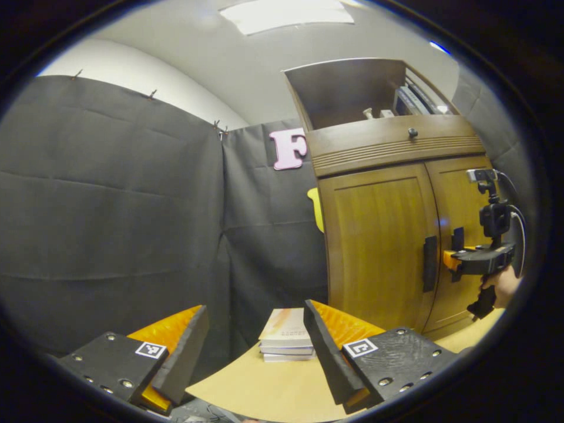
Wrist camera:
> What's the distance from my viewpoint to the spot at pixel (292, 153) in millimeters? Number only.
1260
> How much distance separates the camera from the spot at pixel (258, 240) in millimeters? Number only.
1162
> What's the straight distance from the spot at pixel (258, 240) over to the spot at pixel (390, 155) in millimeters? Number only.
927
